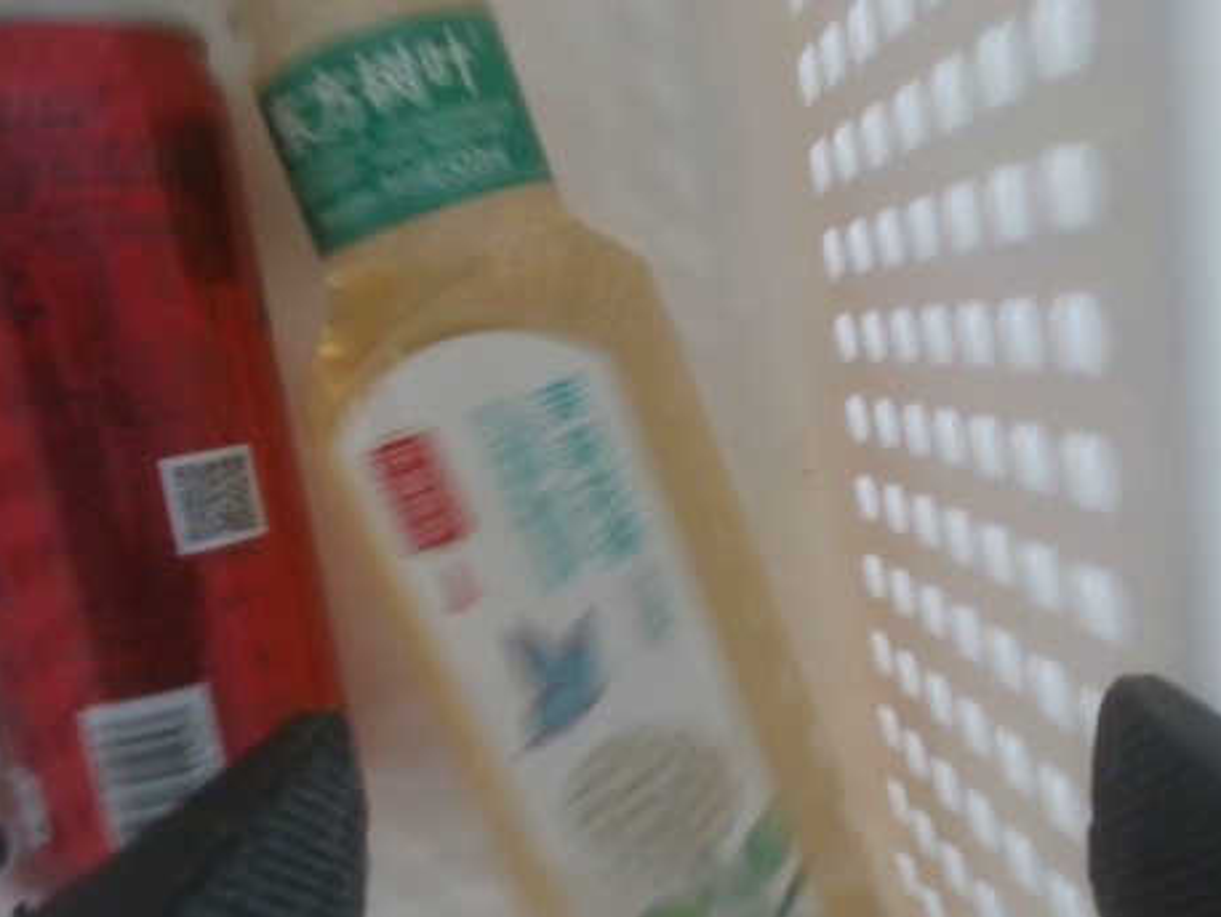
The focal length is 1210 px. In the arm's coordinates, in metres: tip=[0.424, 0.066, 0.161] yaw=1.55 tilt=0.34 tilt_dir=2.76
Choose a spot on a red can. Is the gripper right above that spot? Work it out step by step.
Red can: pixel (59, 457)
Going straight down, the gripper lands at: (673, 666)
Gap right in the image ≈ -0.089 m
Gap up in the image ≈ 0.035 m
Image right, in the arm's axes = (cos(yaw), sin(yaw)) = (cos(1.55), sin(1.55)) = (0.021, 1.000)
Image up, in the arm's axes = (-sin(yaw), cos(yaw)) = (-1.000, 0.021)
Move = gap right * image right + gap up * image up = -0.089 * (0.021, 1.000) + 0.035 * (-1.000, 0.021) = (-0.037, -0.088) m
Target = tip + move = (0.424, 0.066) + (-0.037, -0.088) = (0.387, -0.022) m
Length of the move = sqrt((-0.037)^2 + (-0.088)^2) = 0.095 m
Lined up (within 0.02 m)? 0.095 >= 0.02, so no
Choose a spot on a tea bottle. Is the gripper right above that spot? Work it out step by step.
Tea bottle: pixel (534, 587)
Going straight down, the gripper lands at: (673, 666)
Gap right in the image ≈ -0.020 m
Gap up in the image ≈ 0.014 m
Image right, in the arm's axes = (cos(yaw), sin(yaw)) = (cos(1.55), sin(1.55)) = (0.021, 1.000)
Image up, in the arm's axes = (-sin(yaw), cos(yaw)) = (-1.000, 0.021)
Move = gap right * image right + gap up * image up = -0.020 * (0.021, 1.000) + 0.014 * (-1.000, 0.021) = (-0.014, -0.020) m
Target = tip + move = (0.424, 0.066) + (-0.014, -0.020) = (0.410, 0.046) m
Length of the move = sqrt((-0.014)^2 + (-0.020)^2) = 0.024 m
Lined up (within 0.02 m)? 0.024 >= 0.02, so no
